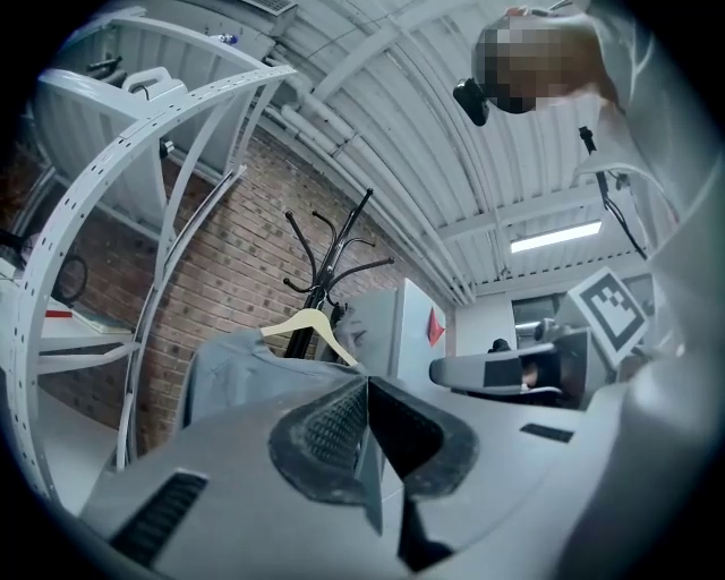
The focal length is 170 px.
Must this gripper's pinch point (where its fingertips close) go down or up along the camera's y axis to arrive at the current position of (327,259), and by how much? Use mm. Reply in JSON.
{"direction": "up", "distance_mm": 162}

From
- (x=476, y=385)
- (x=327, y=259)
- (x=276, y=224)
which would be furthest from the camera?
(x=276, y=224)

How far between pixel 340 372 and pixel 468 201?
85.10 inches

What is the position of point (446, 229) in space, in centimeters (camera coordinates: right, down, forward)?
(106.5, -80.5, 202.4)

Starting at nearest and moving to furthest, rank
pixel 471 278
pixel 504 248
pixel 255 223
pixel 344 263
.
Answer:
pixel 255 223 < pixel 344 263 < pixel 504 248 < pixel 471 278

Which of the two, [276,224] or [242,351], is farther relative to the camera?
[276,224]

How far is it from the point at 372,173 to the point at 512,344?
138.18 inches

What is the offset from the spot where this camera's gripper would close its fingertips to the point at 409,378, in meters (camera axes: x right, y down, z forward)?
(0.161, 0.277, 0.484)

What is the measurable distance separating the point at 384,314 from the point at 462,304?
3.263 meters

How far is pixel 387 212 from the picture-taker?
1574mm

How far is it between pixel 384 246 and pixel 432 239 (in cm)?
55.3

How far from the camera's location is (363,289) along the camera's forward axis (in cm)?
142.8

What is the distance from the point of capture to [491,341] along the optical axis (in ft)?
9.062

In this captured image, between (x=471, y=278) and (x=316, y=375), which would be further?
(x=471, y=278)

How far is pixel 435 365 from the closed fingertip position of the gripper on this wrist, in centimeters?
7.5

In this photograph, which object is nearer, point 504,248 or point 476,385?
point 476,385

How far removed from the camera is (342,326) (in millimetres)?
536

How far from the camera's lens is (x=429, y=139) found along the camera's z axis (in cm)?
117.4

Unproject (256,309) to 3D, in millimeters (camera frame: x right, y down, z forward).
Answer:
(-565, 97, 809)

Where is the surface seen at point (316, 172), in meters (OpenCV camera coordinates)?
(-0.407, -1.010, 1.258)

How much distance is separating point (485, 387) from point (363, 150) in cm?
145.9

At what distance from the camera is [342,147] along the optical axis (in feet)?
3.558

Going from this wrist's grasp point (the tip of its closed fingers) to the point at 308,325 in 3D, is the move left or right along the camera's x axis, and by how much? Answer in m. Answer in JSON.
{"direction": "left", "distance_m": 0.151}

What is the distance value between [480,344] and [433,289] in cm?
156.2

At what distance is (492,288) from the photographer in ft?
9.743

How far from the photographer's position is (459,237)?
1.937 metres

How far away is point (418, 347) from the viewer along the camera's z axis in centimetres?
67.5
